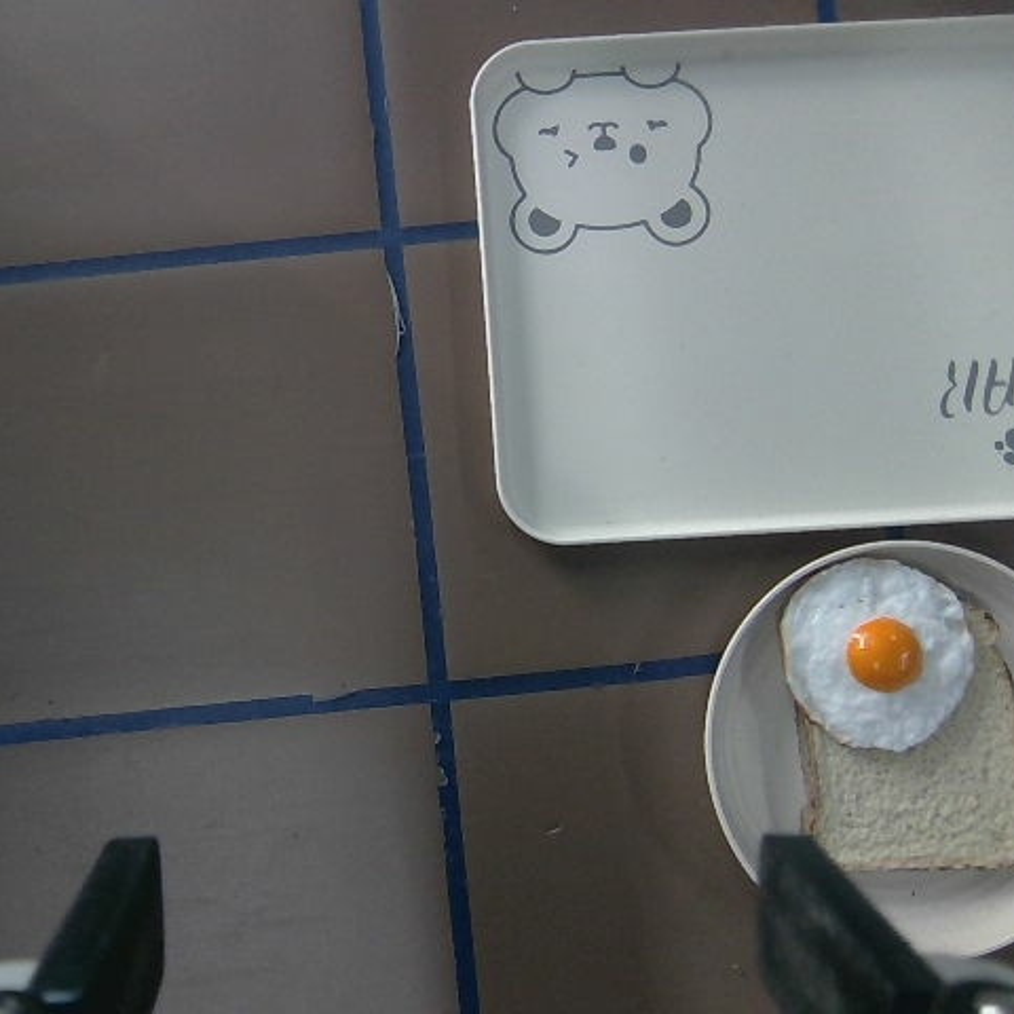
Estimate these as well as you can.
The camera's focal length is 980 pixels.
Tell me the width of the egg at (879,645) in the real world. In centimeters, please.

9.1

